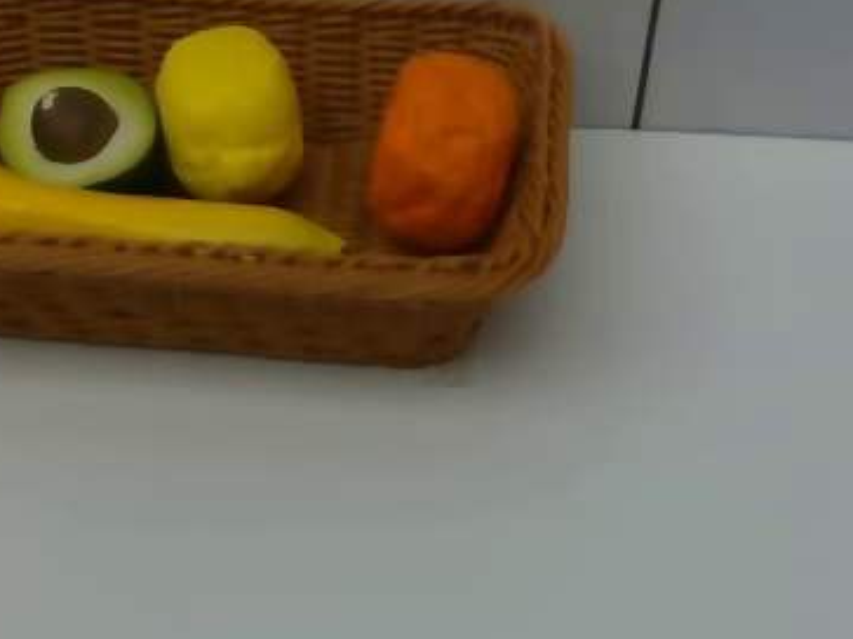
The lemon has a width of 5.7 cm.
The halved avocado is at a depth of 57.1 cm.
Relative to the camera, the orange sits at a depth of 53.4 cm.
The z-distance from the camera to the banana is 54.8 cm.
The vector from the light basket at pixel (153,311) to the banana at pixel (116,210) has a length of 4.4 cm.
